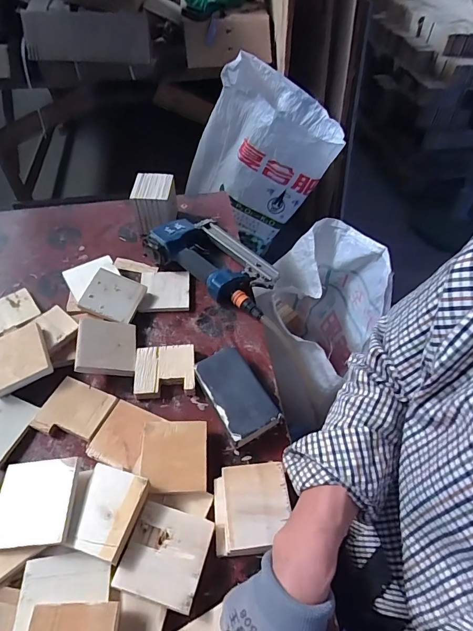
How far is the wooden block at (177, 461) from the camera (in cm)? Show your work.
Opposite edges: (172, 421), (172, 493)
Real size ≈ 9.5 cm
Size in pixels = 493 - 421 = 72 px
Focal length ≈ 390 px
Depth = focal length * real size / size in pixels = 390 * 9.5 / 72 = 51.5 cm
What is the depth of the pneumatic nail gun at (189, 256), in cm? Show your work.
Opposite edges: (150, 230), (263, 316)
Real size ≈ 27.1 cm
Size in pixels = sqrt((263 - 150)^2 + (316 - 230)^2) = 142 px
Depth = focal length * real size / size in pixels = 390 * 27.1 / 142 = 74.4 cm
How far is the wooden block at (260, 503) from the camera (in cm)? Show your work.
Opposite edges: (256, 464), (256, 554)
Real size ≈ 10.7 cm
Size in pixels = 554 - 464 = 90 px
Depth = focal length * real size / size in pixels = 390 * 10.7 / 90 = 46.4 cm
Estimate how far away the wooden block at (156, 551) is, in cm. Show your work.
Opposite edges: (178, 510), (148, 600)
Real size ≈ 10.7 cm
Size in pixels = sqrt((178 - 148)^2 + (600 - 510)^2) = 95 px
Depth = focal length * real size / size in pixels = 390 * 10.7 / 95 = 43.9 cm
